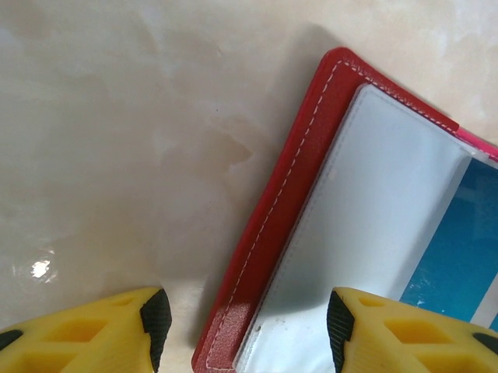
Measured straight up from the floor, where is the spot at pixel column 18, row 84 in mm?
0
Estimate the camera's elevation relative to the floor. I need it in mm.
82
